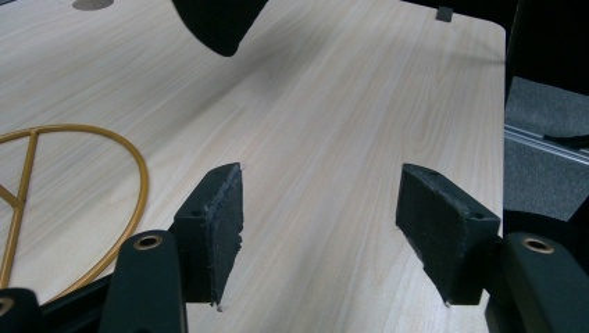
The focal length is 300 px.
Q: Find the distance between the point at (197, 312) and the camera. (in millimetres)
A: 165 millimetres.
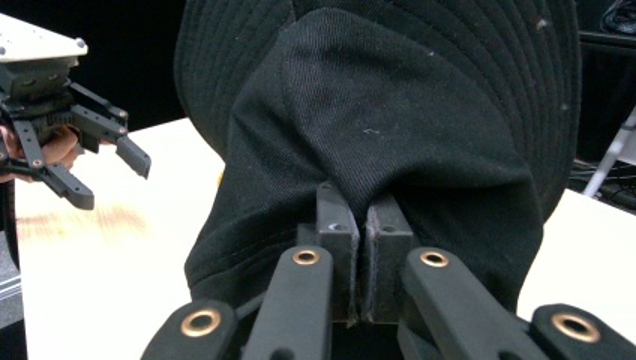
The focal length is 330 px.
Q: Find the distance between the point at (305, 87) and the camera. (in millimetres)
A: 92 millimetres.
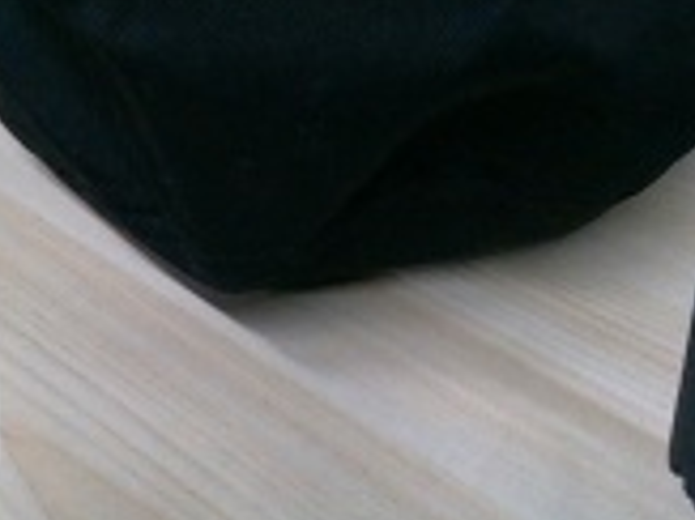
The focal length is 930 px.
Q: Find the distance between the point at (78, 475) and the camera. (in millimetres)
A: 148 millimetres.
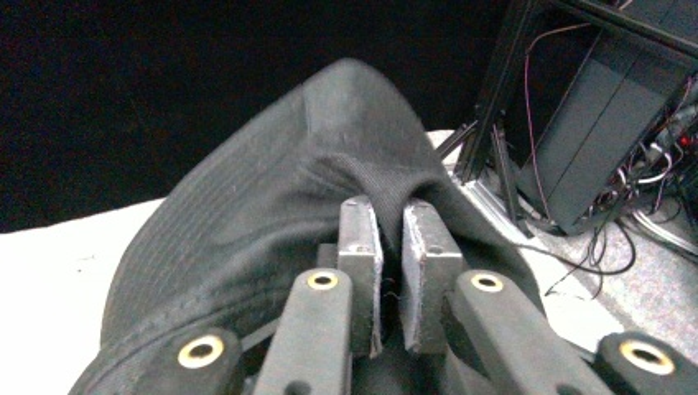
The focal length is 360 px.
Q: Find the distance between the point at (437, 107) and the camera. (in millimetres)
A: 1342 millimetres.
